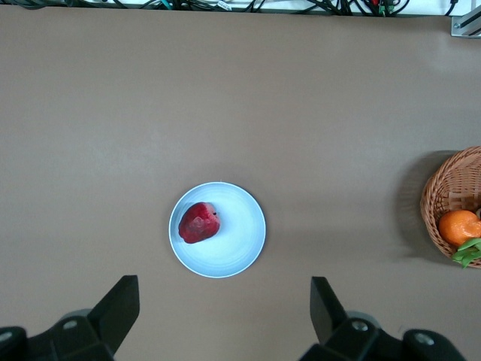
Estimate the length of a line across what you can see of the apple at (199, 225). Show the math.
Physical span ≈ 6.8 cm
Opposite edges: (190, 207), (206, 239)
Apparent span = √((206 − 190)² + (239 − 207)²) = 36 px
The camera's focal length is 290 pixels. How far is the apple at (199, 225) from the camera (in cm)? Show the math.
Depth = focal length × physical span / apparent span = 290 × 6.8 / 36 = 54.8 cm
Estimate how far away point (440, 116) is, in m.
0.635
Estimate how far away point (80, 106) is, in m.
0.605
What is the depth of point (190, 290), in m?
0.621
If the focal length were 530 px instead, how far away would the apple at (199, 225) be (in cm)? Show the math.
Depth = focal length × physical span / apparent span = 530 × 6.8 / 36 = 100.1 cm
